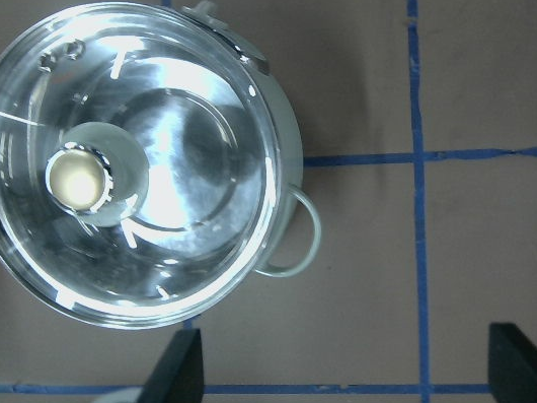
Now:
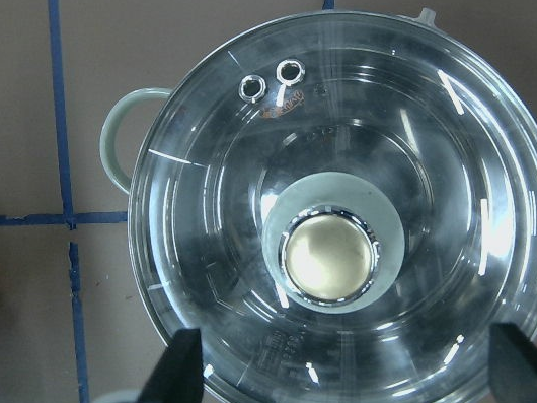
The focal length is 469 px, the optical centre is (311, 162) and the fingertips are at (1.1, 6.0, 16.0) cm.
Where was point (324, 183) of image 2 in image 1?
[89, 130]
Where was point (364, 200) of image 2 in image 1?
[116, 143]
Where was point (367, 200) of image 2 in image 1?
[119, 143]
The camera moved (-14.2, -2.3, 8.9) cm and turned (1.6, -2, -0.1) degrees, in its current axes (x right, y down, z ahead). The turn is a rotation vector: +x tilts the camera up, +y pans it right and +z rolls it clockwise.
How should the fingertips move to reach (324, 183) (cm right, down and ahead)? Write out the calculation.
Match in image 1: (89, 130)
Lens distortion: small
With the camera's turn undone = (89, 130) rotated by (-1.6, 2, 0.1) degrees = (109, 143)
Parallax in x = 109 − 324 = -215 px
Pixels from centre = 109 − 311 = -202 px
Depth = (focal length × move right − pixels from centre × move ahead) / parallax = (469 × (-14.2) − (-202) × 8.9) / (-215) = (-6659.8 − (-1797.8)) / (-215) = -4862 / (-215) = 22.6 cm
Right of the camera = (x − centre x) × depth / focal length = (324 − 311) × 22.6 / 469 = 0.6 cm
Down from the camera = (y − centre y) × depth / focal length = (183 − 162) × 22.6 / 469 = 1.0 cm
From the fingertips = (right, down, depth) − fingertips = (0.6, 1.0, 22.6) − (1.1, 6.0, 16.0) = (-0.5, -5.0, 6.6) cm
Between the fingers? no
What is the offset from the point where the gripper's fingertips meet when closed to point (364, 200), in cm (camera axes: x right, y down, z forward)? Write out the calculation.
Match in image 1: (116, 143)
Lens distortion: small
With the camera's turn undone = (116, 143) rotated by (-1.6, 2, 0.1) degrees = (135, 156)
Parallax in x = 135 − 364 = -229 px
Pixels from centre = 135 − 311 = -176 px
Depth = (focal length × move right − pixels from centre × move ahead) / parallax = (469 × (-14.2) − (-176) × 8.9) / (-229) = (-6659.8 − (-1566.4)) / (-229) = -5093.4 / (-229) = 22.2 cm
Right of the camera = (x − centre x) × depth / focal length = (364 − 311) × 22.2 / 469 = 2.5 cm
Down from the camera = (y − centre y) × depth / focal length = (200 − 162) × 22.2 / 469 = 1.8 cm
From the fingertips = (right, down, depth) − fingertips = (2.5, 1.8, 22.2) − (1.1, 6.0, 16.0) = (1.4, -4.2, 6.2) cm
Between the fingers? no
